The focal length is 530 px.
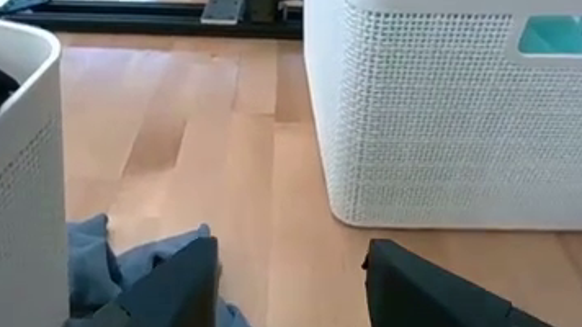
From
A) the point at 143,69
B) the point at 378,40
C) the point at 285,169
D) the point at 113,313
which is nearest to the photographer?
the point at 113,313

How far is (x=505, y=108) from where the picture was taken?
1.255 ft

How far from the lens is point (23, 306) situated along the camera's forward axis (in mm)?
240

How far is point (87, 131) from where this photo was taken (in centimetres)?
53.6

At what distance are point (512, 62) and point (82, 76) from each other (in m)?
0.483

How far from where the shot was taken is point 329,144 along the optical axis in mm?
443

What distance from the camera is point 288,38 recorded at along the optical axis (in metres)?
0.736

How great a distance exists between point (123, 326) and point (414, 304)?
43 millimetres

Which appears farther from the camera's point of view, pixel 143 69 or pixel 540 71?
pixel 143 69

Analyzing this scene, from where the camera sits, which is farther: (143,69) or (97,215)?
(143,69)

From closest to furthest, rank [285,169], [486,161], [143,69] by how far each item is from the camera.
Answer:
[486,161], [285,169], [143,69]

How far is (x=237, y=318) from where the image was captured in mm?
341

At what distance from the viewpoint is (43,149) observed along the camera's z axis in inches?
8.53

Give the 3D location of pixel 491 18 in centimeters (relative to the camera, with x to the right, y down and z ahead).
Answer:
(11.8, -8.6, 33.4)

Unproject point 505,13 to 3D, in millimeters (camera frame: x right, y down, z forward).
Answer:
(126, -89, 331)

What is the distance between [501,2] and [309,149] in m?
0.251

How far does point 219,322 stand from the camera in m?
0.336

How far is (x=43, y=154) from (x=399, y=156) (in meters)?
0.270

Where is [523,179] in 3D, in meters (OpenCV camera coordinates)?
(0.176, 0.012, 0.427)

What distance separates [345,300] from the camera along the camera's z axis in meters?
0.394

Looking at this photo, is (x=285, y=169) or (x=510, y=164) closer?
(x=510, y=164)

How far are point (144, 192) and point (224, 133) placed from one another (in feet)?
0.388

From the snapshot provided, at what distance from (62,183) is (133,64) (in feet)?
1.436
